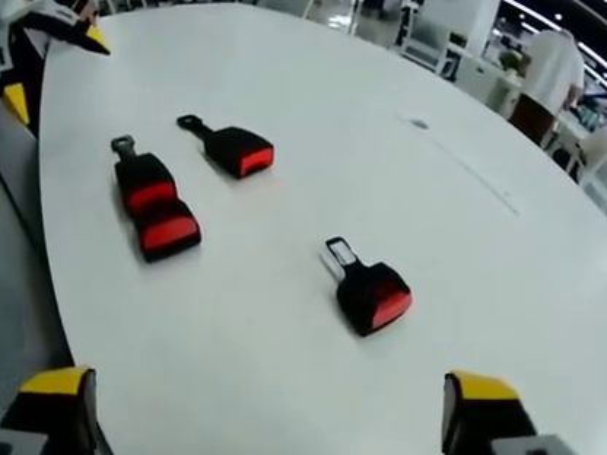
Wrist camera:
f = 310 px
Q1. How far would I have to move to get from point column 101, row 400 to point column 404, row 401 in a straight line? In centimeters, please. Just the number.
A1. 21

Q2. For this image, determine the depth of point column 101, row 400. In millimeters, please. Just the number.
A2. 146

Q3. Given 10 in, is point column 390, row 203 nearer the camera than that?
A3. Nope.

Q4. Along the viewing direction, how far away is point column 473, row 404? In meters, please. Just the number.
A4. 0.08

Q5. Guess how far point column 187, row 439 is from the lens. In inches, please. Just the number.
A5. 6

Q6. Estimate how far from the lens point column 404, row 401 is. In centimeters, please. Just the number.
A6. 20

